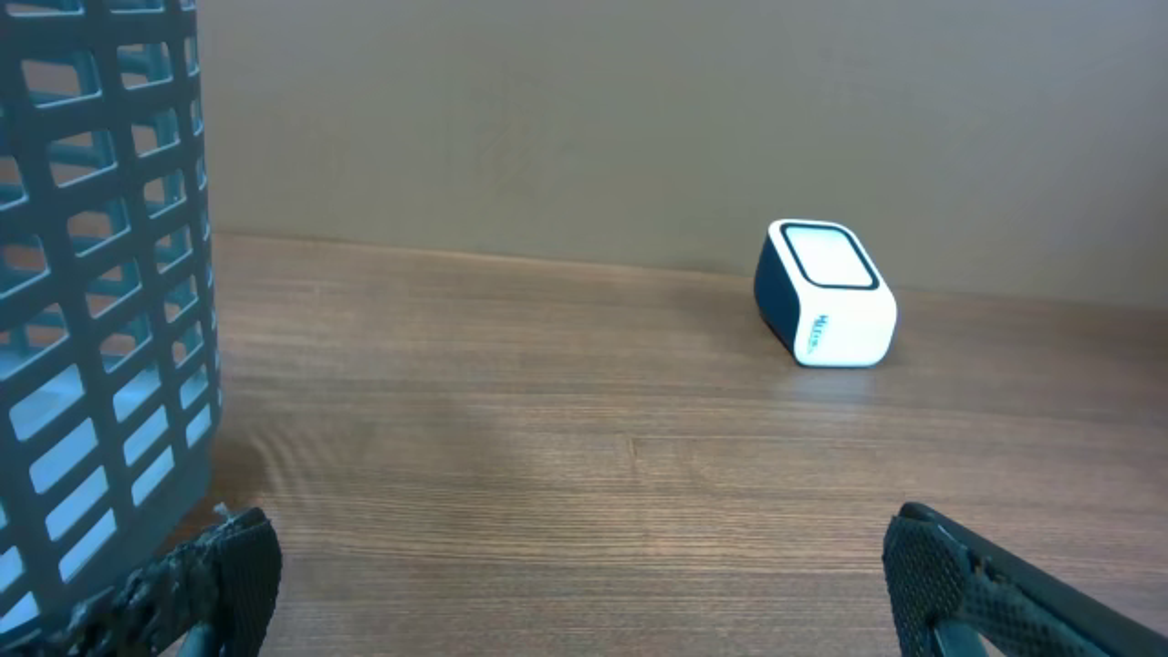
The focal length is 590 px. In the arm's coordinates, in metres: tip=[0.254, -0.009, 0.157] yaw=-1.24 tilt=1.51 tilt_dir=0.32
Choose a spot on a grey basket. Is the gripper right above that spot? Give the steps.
Grey basket: pixel (112, 400)
Spot straight below the gripper: below the picture
Offset right in the picture ≈ -0.163 m
Offset up in the picture ≈ 0.105 m
Picture right, in the arm's axes = (cos(yaw), sin(yaw)) = (cos(-1.24), sin(-1.24)) = (0.325, -0.946)
Picture up, in the arm's axes = (-sin(yaw), cos(yaw)) = (0.946, 0.325)
Move = offset right × picture right + offset up × picture up = -0.163 × (0.325, -0.946) + 0.105 × (0.946, 0.325) = (0.046, 0.188) m
Target = tip + move = (0.254, -0.009) + (0.046, 0.188) = (0.300, 0.179) m
Distance to move = √(0.046² + 0.188²) = 0.194 m
Lined up (within 0.02 m)? 0.194 ≥ 0.02, so no
